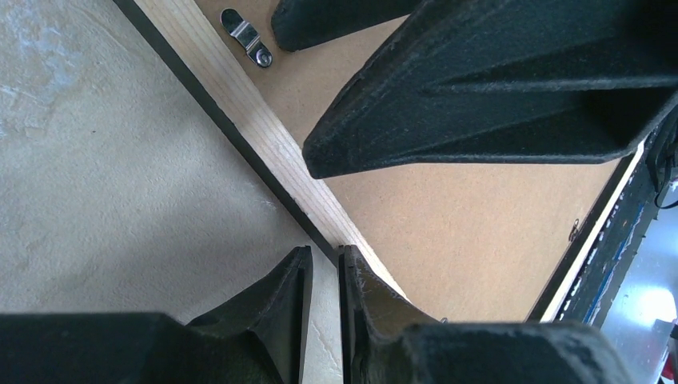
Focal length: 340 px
Question: If I'm looking through this camera, how far away is pixel [128, 96]?
Answer: 4.4 in.

Question: If I'm looking through this camera, how far away is pixel [182, 290]?
Answer: 5.2 in.

Question: If I'm looking through this camera, how far away is pixel [628, 190]?
Answer: 16.1 in.

Question: If I'm looking through this camera, how far away is pixel [137, 162]?
Answer: 4.6 in.

Question: If I'm looking through this camera, how far away is pixel [136, 174]?
Answer: 4.6 in.

Question: If I'm looking through this camera, how far away is pixel [434, 198]?
Answer: 7.6 in.

Question: What's the depth of pixel [124, 177] in this frame?
Answer: 4.5 in.

Question: Could you tell me how far apart pixel [434, 198] and pixel [137, 162] really are?
Answer: 5.7 in.

